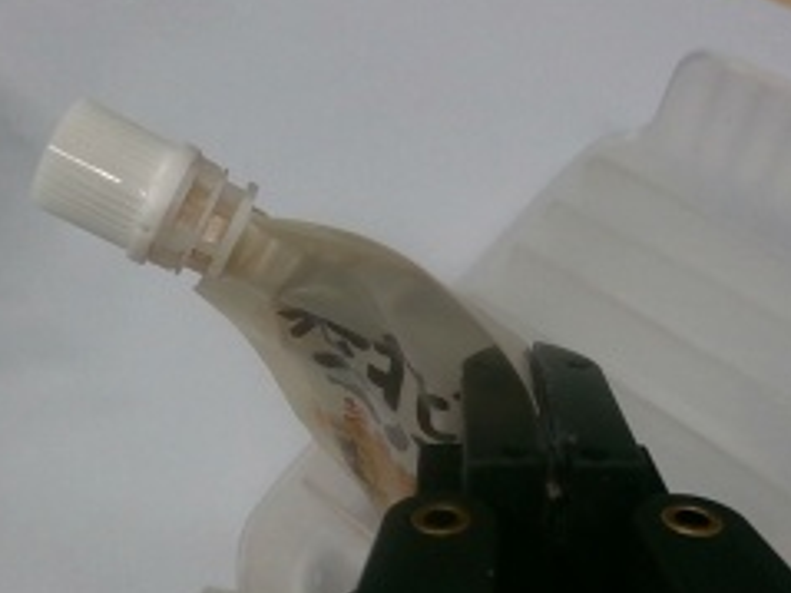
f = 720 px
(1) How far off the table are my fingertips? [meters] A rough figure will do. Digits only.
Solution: 0.16
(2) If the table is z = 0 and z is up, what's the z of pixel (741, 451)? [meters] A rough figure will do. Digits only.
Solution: 0.05
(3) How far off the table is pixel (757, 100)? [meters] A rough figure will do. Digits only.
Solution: 0.09
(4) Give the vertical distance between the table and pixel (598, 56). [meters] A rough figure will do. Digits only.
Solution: 0.00
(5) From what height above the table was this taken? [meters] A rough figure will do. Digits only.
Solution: 0.26
